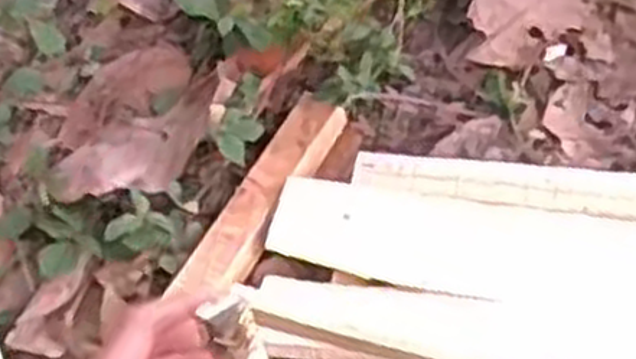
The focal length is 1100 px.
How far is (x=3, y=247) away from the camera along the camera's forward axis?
807 mm

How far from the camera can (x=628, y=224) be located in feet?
2.366

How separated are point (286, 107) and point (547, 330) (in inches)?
10.34

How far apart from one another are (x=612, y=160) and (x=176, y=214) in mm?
311

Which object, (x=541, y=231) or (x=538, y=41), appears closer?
(x=541, y=231)

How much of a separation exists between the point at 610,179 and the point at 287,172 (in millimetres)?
227

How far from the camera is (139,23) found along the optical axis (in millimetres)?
901

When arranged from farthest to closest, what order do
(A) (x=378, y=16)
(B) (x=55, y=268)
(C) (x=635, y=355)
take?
(A) (x=378, y=16) → (B) (x=55, y=268) → (C) (x=635, y=355)

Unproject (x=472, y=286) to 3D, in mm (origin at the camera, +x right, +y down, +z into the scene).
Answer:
(104, 72, 740)

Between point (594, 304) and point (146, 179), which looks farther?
point (146, 179)

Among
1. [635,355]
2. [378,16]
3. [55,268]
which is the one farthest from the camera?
[378,16]

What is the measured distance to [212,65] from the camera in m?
0.862

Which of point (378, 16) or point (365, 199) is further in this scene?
point (378, 16)

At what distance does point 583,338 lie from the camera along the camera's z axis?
70.7cm

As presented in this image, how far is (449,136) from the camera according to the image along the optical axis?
0.810 m

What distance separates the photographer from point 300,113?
0.806 meters

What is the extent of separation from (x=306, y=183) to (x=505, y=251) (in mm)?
145

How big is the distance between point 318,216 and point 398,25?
18.4 cm

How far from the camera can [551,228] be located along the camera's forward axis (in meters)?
0.732

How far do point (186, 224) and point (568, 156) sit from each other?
0.905 ft

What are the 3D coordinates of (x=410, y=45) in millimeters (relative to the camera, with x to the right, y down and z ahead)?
(73, -106, 861)

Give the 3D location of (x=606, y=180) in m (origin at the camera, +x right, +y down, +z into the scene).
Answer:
(0.196, 0.001, 0.737)

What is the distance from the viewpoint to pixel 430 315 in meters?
0.741
